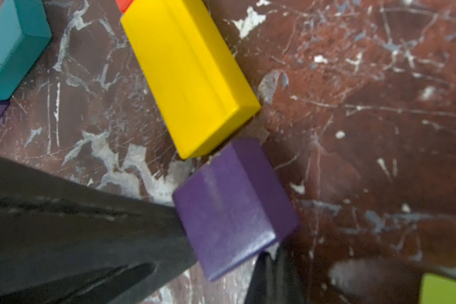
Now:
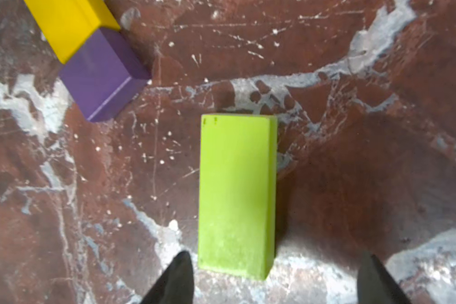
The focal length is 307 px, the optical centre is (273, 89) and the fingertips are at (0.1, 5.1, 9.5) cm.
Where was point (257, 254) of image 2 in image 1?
out of view
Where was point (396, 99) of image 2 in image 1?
out of view
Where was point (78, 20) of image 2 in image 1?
[208, 101]
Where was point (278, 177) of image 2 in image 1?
out of view
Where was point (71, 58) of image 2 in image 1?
[193, 158]
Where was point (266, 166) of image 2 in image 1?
out of view
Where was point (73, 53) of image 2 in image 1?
[197, 152]
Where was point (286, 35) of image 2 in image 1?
out of view
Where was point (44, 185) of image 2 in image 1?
[153, 295]
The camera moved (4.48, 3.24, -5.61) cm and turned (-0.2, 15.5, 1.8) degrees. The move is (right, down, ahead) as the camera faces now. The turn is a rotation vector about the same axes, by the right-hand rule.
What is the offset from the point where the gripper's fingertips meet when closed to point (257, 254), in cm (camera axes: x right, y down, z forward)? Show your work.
Match in image 1: out of view, so can't triangulate
Depth ≈ 12.2 cm
Right of the camera ≈ -0.6 cm
Down from the camera ≈ 6.1 cm
Offset = (right, down, depth) - fingertips = (-0.6, 6.1, 12.2) - (0.1, 5.1, 9.5) = (-0.7, 1.0, 2.7) cm
Would closing now pinch that exact spot? no
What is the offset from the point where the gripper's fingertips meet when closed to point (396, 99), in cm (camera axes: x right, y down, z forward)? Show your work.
Match in image 1: out of view, so can't triangulate
Depth ≈ 12.5 cm
Right of the camera = (x - centre x) * depth / focal length = (396 - 273) * 12.5 / 307 = 5.0 cm
Down from the camera = (y - centre y) * depth / focal length = (99 - 89) * 12.5 / 307 = 0.4 cm
Offset = (right, down, depth) - fingertips = (5.0, 0.4, 12.5) - (0.1, 5.1, 9.5) = (4.9, -4.7, 3.0) cm
Would closing now pinch that exact spot? no
